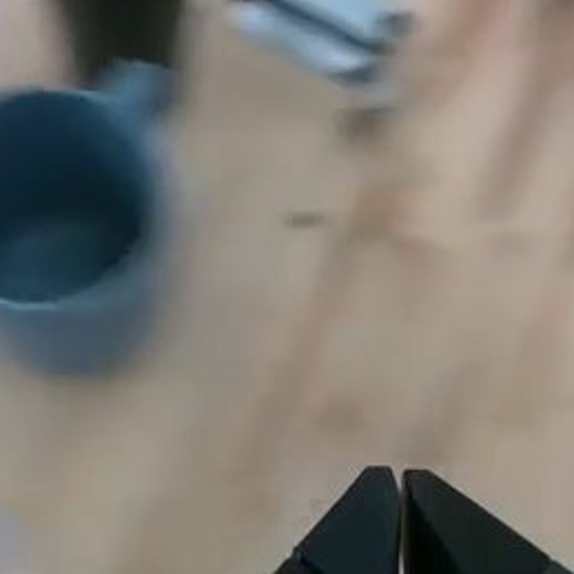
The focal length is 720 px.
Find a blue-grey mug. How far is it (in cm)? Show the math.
Position in the image: (45, 240)
Opposite edges: (47, 89), (47, 369)
Size in pixels = 369 − 89 = 280 px
Actual size ≈ 10.9 cm
Depth = focal length × actual size ÷ size in pixels = 720 × 10.9 ÷ 280 = 28.0 cm
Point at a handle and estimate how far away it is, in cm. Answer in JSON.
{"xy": [147, 76], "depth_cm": 30.8}
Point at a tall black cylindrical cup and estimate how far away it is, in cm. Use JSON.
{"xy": [118, 1], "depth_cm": 27.8}
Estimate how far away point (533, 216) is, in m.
0.495
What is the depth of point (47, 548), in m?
0.292
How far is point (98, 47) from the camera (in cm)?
30.0
